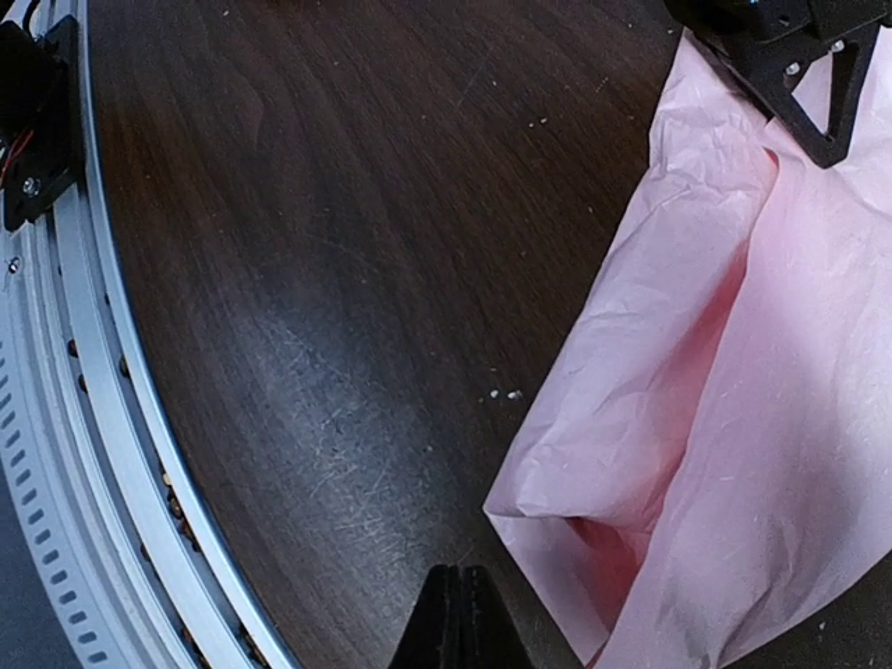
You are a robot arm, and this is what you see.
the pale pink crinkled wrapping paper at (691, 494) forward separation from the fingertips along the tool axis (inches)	1.6
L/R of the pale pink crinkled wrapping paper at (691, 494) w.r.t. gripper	right
